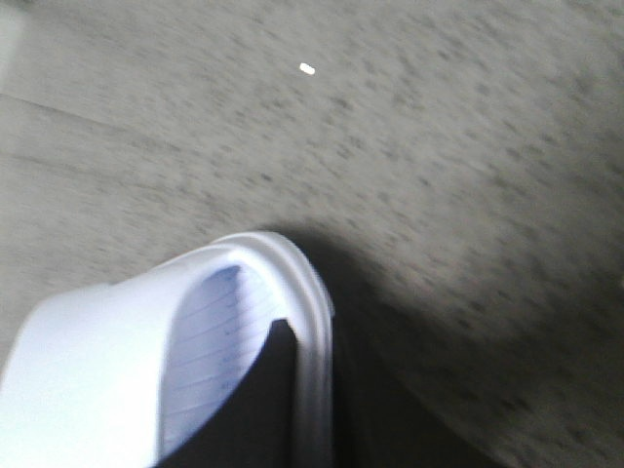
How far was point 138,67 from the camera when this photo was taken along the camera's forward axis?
29.8 centimetres

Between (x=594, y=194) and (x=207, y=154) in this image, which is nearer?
(x=594, y=194)

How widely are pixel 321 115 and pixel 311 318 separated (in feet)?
0.30

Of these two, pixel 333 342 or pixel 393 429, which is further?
pixel 333 342

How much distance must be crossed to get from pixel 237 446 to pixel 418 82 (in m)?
0.12

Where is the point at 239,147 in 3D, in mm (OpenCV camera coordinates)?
(-34, -34, 211)

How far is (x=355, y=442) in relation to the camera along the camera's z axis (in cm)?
6.8

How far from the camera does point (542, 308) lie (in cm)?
11.6

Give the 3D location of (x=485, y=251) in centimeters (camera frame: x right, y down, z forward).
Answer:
(4.5, 0.7, 12.8)

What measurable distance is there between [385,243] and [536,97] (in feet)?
0.19

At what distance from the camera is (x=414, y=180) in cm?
14.6

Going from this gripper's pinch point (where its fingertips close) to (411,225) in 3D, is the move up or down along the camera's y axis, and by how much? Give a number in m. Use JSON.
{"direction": "up", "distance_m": 0.031}

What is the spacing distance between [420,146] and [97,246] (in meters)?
0.24

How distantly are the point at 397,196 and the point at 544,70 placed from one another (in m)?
0.05

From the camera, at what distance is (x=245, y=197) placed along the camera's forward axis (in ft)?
0.67

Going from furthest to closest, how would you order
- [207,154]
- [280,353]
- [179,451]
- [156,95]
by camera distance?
[156,95], [207,154], [280,353], [179,451]

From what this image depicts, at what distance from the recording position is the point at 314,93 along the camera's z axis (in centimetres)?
18.2

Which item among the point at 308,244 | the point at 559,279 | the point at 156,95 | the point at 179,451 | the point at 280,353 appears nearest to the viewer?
the point at 179,451

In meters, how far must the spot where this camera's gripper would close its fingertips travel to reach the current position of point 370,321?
0.04

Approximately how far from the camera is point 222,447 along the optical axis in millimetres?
66

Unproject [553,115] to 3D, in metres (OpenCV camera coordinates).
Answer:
(0.060, -0.027, 0.121)

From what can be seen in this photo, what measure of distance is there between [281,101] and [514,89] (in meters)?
0.10

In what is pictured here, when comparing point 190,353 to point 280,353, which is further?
point 190,353

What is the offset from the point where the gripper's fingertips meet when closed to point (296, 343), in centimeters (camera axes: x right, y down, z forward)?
(-0.5, -0.7, -1.9)

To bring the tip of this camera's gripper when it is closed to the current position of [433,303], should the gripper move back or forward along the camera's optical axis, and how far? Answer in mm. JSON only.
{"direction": "forward", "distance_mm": 18}

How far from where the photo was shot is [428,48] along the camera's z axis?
0.15 m

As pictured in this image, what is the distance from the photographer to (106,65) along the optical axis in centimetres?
33.7
